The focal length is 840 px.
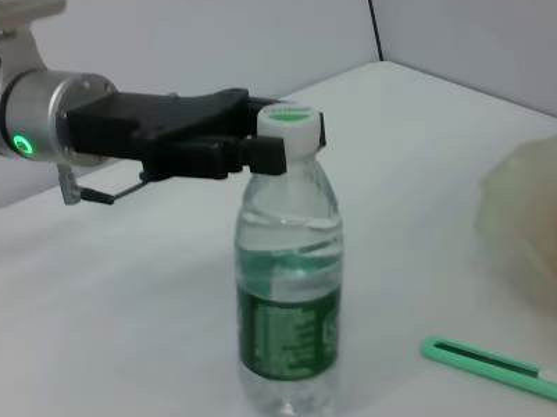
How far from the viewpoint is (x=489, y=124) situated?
78.8 cm

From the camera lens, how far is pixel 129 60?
910 millimetres

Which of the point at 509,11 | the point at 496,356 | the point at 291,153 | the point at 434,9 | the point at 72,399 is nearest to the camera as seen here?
the point at 291,153

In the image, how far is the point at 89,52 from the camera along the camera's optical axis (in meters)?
0.891

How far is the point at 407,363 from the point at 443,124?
35.7 centimetres

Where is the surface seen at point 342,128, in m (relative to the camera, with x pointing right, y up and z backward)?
(0.066, 0.083, -0.866)

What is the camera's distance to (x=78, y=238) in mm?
792

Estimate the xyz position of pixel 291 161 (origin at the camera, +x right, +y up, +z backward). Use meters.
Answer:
(0.006, 0.023, -0.419)

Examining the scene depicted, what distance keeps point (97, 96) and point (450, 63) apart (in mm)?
508

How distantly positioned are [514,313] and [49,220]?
19.39 inches

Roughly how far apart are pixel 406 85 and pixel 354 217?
0.942ft

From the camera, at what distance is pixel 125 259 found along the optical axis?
72.9 centimetres

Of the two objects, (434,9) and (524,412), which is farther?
(434,9)

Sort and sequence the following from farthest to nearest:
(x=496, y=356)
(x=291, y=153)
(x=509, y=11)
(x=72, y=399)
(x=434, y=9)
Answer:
(x=434, y=9)
(x=509, y=11)
(x=72, y=399)
(x=496, y=356)
(x=291, y=153)

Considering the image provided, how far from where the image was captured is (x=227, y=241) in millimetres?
714

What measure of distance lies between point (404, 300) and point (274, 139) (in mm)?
209

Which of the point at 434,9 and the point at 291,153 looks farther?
the point at 434,9

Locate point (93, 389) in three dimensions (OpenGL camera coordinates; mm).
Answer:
(-124, -122, -574)

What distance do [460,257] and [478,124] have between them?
0.232 metres

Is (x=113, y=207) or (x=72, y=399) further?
(x=113, y=207)

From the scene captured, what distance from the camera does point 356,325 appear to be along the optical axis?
1.848 ft

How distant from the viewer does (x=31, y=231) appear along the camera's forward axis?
0.831 m

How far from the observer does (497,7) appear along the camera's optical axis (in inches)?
30.41
